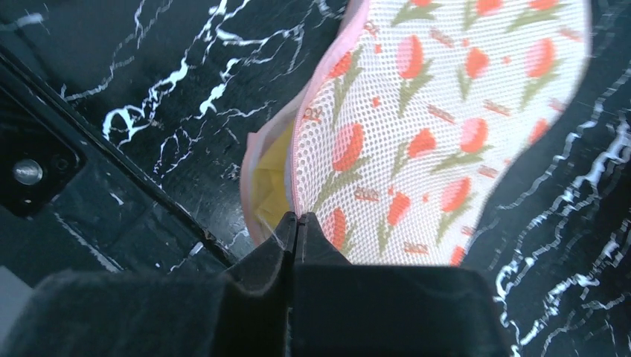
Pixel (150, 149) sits 263 mm from the camera.
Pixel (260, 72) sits 266 mm from the camera.
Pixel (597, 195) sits 294 mm from the camera.
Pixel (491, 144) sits 243 mm from the camera.
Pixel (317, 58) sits 269 mm from the camera.
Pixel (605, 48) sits 288 mm from the camera.
